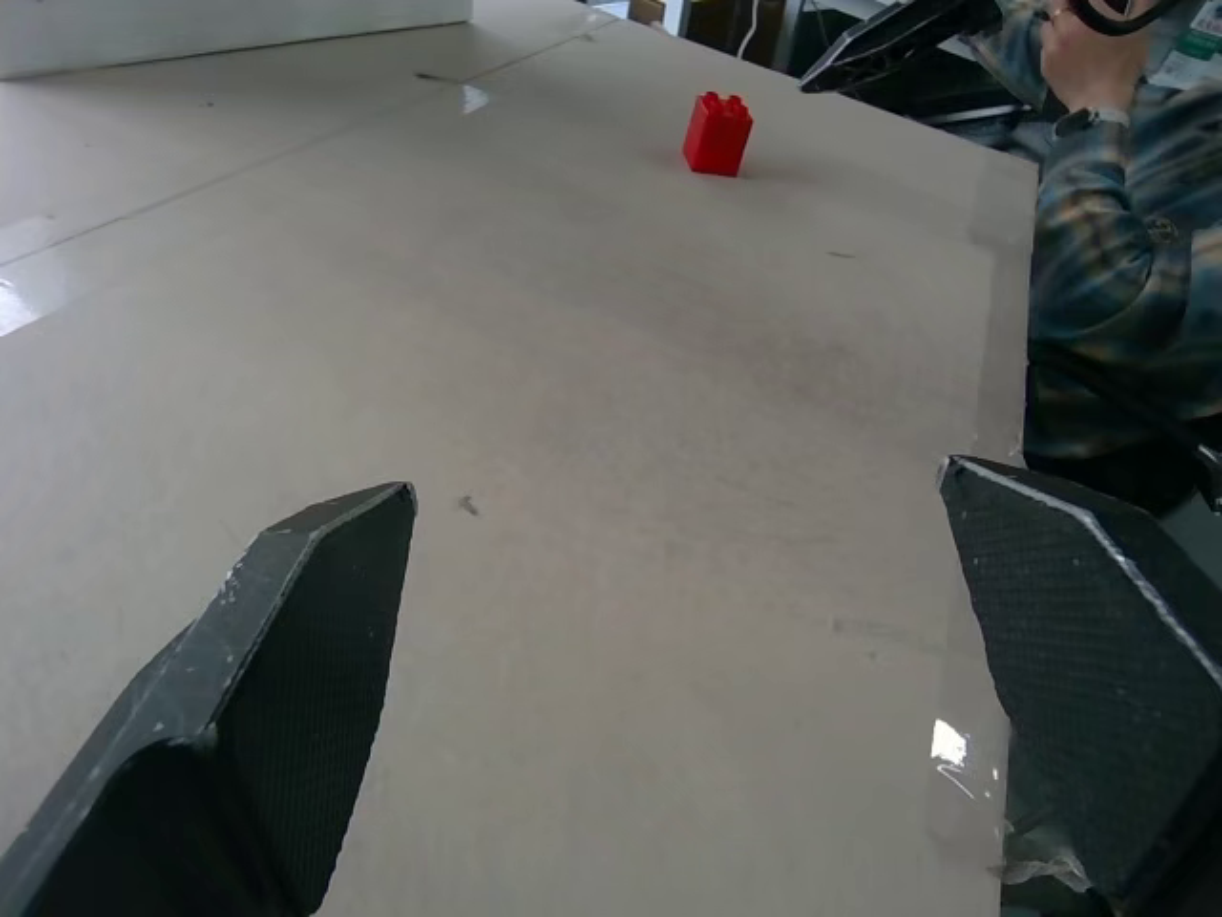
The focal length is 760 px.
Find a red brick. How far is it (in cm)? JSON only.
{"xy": [720, 132], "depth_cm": 44.9}
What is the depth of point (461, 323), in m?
0.299
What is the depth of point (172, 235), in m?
0.307
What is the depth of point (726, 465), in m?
0.269
